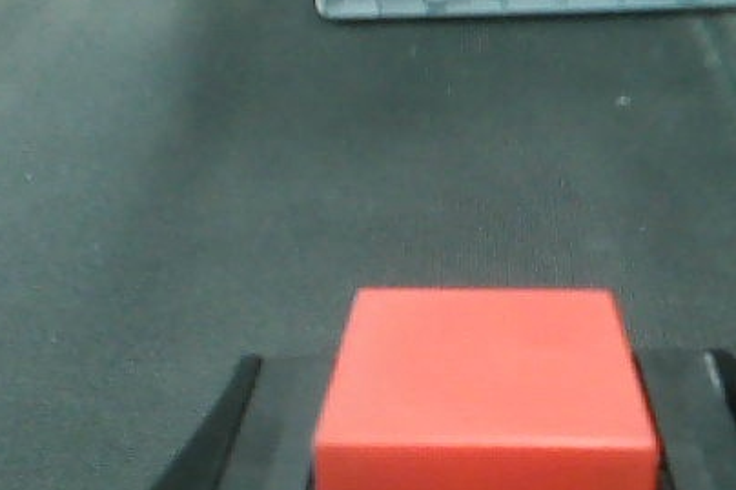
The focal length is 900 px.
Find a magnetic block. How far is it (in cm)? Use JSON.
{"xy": [487, 449], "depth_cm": 8.5}
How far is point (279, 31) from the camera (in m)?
0.694
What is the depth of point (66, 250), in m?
0.473
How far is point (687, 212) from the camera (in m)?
0.517
